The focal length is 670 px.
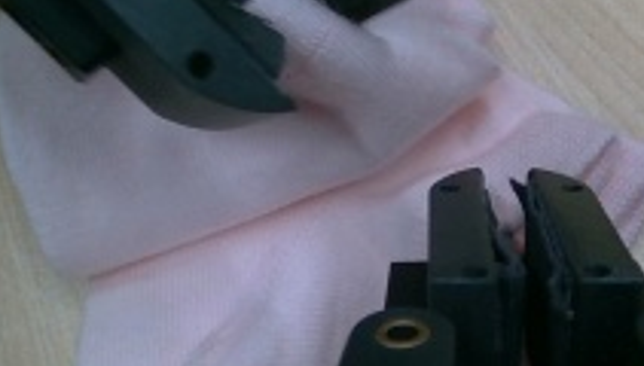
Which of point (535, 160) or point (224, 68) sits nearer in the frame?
point (224, 68)

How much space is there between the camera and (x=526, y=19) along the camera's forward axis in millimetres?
138

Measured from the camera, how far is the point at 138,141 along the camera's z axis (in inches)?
4.58

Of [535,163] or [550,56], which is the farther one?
[550,56]

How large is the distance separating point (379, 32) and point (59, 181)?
0.189ft

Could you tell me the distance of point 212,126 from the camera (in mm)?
90

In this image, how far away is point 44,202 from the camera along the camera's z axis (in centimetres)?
11.8

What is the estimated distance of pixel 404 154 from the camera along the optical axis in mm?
115

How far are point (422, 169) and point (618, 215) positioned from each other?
0.035 meters

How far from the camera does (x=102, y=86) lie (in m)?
0.124

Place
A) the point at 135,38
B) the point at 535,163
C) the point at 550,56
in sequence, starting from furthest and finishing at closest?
the point at 550,56 → the point at 535,163 → the point at 135,38

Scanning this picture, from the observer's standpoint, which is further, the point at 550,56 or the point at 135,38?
the point at 550,56

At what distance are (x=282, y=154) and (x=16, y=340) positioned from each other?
0.058 m

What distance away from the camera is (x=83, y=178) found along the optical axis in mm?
117

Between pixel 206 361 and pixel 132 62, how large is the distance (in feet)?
0.152

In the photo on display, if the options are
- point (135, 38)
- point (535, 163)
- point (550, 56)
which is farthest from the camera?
point (550, 56)

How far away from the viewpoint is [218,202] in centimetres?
11.4

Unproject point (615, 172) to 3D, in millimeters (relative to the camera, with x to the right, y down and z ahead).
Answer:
(52, -2, 110)

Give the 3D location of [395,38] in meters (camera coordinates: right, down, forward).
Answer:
(0.012, -0.022, 0.102)

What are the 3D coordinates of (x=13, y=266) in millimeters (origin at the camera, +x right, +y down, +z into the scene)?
(-55, 15, 134)

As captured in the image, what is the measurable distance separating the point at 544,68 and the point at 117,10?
0.088 metres

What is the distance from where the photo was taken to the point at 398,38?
4.03 inches

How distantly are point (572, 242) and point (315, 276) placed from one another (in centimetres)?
4.5
